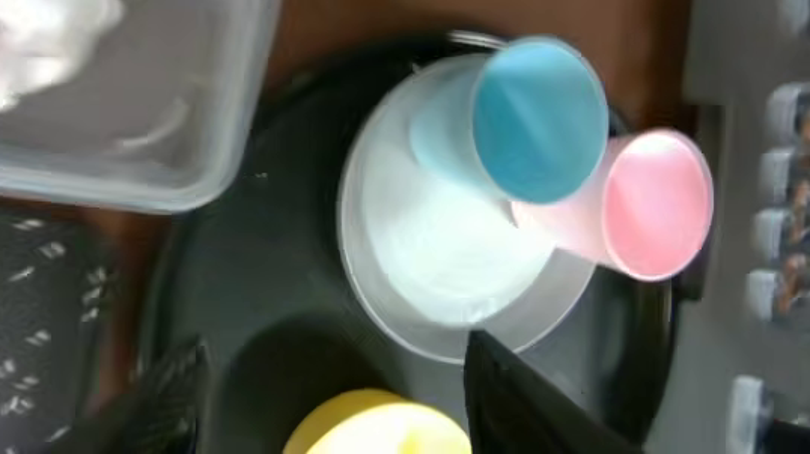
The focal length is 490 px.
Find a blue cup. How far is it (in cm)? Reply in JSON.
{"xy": [509, 128], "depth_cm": 25.4}
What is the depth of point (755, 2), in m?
0.334
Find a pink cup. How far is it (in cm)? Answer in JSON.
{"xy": [633, 221], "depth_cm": 25.4}
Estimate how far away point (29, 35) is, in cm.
21.2
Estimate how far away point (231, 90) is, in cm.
17.7
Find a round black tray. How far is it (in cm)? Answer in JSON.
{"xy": [252, 289], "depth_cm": 27.9}
